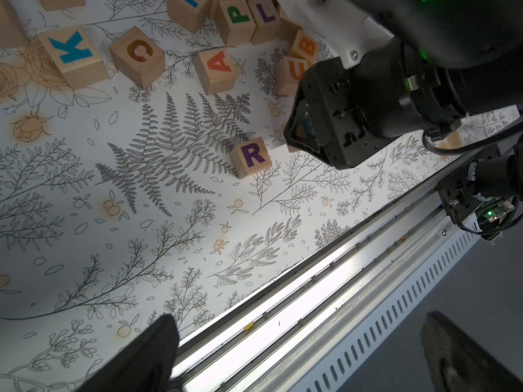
In the approach direction, what's the distance between the fingertips and the plain-wood letter block seen at (69,48)?
Answer: Approx. 153mm
Tell me whether the cube seen at (137,54) is above or below the gripper axis in the wrist view, and how far.
Answer: 81mm up
side-to-side offset of the cube seen at (137,54) from fingertips
Answer: 135mm to the left
Along the approach direction, how far is the cube seen at (137,54) past the fingertips?
Answer: Approx. 173mm
